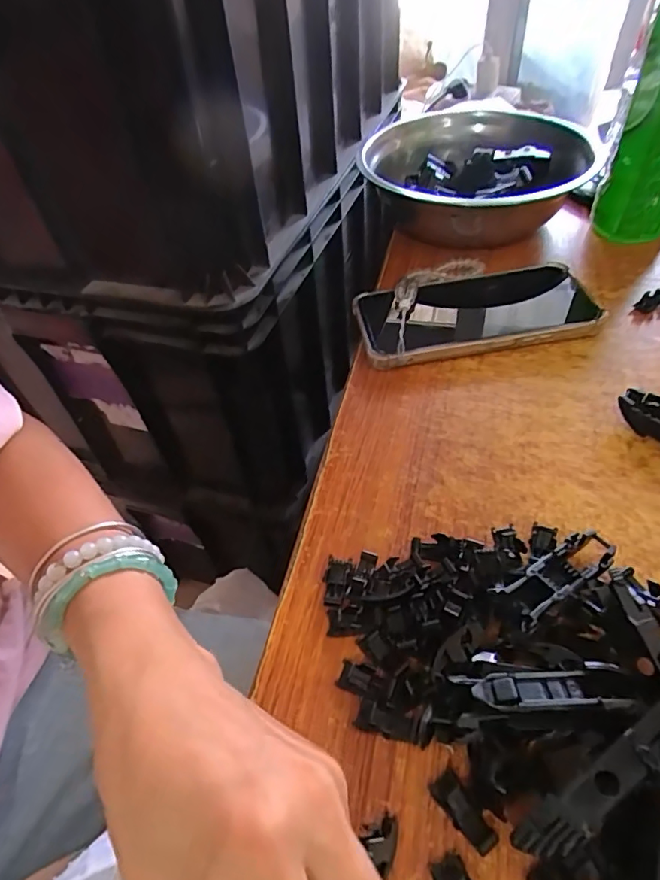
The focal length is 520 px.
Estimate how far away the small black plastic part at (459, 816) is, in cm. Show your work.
Opposite edges: (437, 776), (492, 849)
Physical span ≈ 3.3 cm
Span in pixels = √((492 − 437)² + (849 − 776)²) = 91 px
Depth = focal length × physical span ÷ span in pixels = 520 × 3.3 ÷ 91 = 18.9 cm
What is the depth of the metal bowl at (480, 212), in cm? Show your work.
Opposite edges: (381, 202), (598, 146)
Physical span ≈ 20.7 cm
Span in pixels = √((598 − 381)² + (202 − 146)²) = 224 px
Depth = focal length × physical span ÷ span in pixels = 520 × 20.7 ÷ 224 = 48.1 cm
